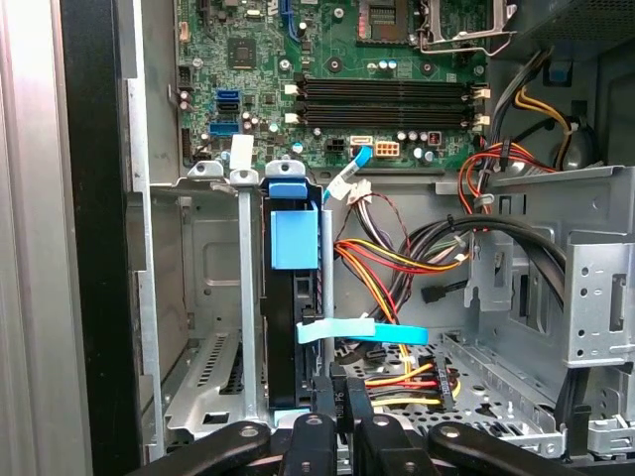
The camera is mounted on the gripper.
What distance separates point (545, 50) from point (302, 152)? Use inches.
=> 8.2in
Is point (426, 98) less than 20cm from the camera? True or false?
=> False
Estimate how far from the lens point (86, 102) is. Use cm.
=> 14.4cm
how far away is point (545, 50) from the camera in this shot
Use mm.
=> 305mm
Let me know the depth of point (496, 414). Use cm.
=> 22.3cm
